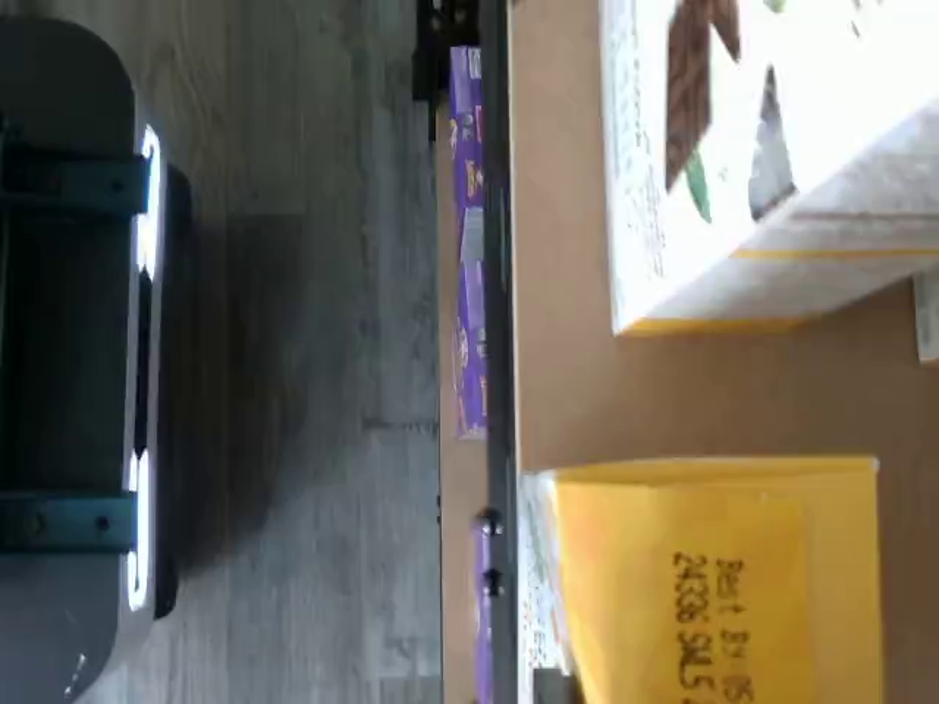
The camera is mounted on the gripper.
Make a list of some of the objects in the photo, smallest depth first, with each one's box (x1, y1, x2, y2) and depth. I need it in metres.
1. white food box: [600, 0, 939, 333]; 0.146 m
2. purple box: [449, 47, 487, 437]; 0.740 m

